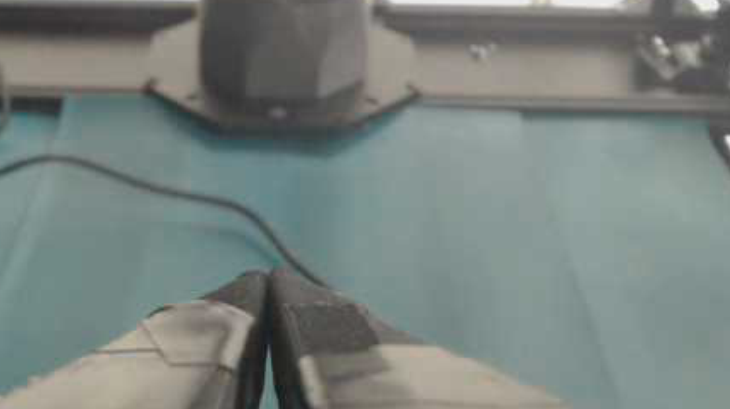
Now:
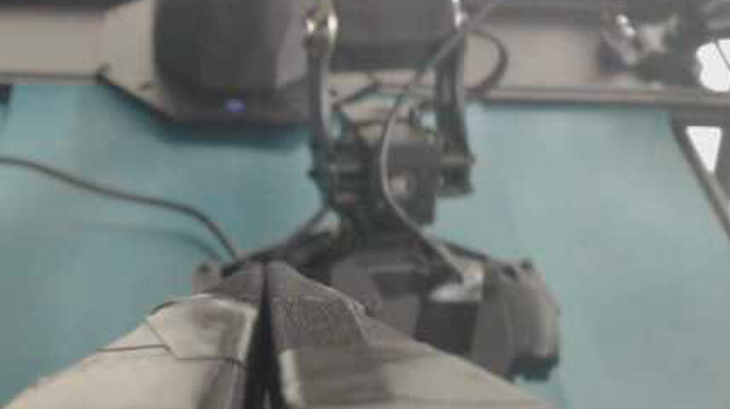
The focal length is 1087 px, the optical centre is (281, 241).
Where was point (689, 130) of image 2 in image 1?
[728, 138]
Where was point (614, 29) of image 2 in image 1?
[650, 49]
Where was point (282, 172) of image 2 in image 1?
[329, 175]
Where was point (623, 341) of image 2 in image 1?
[667, 324]
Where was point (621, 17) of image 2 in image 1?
[656, 39]
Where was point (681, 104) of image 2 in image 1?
[717, 112]
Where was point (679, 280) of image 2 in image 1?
[722, 270]
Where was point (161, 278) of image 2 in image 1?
[208, 266]
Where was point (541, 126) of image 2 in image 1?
[580, 134]
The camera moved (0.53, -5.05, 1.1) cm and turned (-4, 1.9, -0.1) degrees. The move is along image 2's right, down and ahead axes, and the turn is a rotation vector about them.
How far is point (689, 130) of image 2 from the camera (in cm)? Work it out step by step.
In image 1: (728, 138)
Lens distortion: small
Without the rotation = (728, 138) rotated by (4, -1.9, 0.1) degrees = (690, 63)
Parallax in y = 63 - 130 = -67 px
Pixels from centre = 63 - 241 = -178 px
Depth = (focal length * move down - pixels from centre * move ahead) / parallax = (1087 * (-5.05) - (-178) * 1.1) / (-67) = (-5489.35 - (-195.8)) / (-67) = -5293.55 / (-67) = 79.0 cm
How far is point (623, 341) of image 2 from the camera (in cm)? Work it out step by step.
In image 1: (667, 324)
Lens distortion: small
Without the rotation = (667, 324) rotated by (4, -1.9, 0.1) degrees = (626, 248)
Parallax in y = 248 - 341 = -93 px
Pixels from centre = 248 - 241 = 7 px
Depth = (focal length * move down - pixels from centre * move ahead) / parallax = (1087 * (-5.05) - 7 * 1.1) / (-93) = (-5489.35 - 7.7) / (-93) = -5497.05 / (-93) = 59.1 cm
